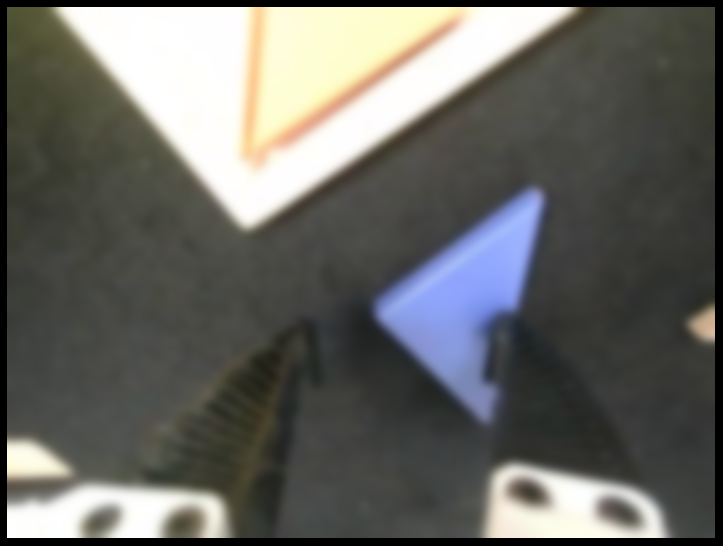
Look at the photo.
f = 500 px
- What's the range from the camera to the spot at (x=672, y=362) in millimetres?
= 139
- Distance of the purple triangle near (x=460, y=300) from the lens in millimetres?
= 128
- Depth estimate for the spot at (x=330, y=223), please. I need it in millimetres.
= 122
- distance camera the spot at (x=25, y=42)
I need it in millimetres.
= 103
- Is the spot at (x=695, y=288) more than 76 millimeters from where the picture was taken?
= yes
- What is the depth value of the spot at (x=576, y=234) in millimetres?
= 122
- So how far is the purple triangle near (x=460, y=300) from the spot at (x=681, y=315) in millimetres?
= 59
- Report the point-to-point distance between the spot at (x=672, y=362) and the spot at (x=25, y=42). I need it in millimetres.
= 176
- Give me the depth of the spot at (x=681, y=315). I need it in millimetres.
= 132
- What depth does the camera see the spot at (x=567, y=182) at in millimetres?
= 116
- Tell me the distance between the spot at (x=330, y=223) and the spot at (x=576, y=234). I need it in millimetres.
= 60
